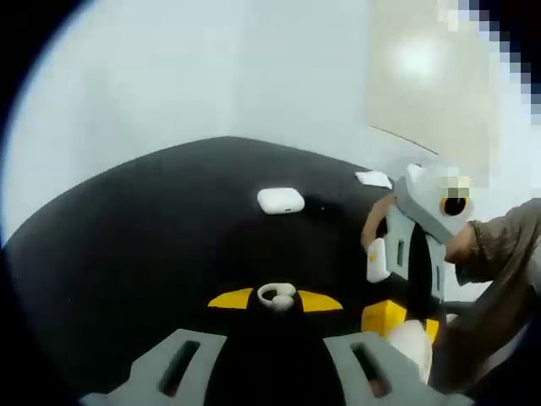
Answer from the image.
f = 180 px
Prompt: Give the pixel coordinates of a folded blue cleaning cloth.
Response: I can't find the folded blue cleaning cloth in this picture.

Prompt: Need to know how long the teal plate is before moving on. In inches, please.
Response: I don't see a teal plate.

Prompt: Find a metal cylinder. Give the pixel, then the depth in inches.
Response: I can't answer that: there isn't a metal cylinder in the photo.

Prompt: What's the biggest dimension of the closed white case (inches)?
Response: The true length of the closed white case, not its pixel size, is 2.3 inches.

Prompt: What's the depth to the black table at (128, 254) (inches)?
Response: The camera is separated from the black table at (128, 254) by 5.0 inches.

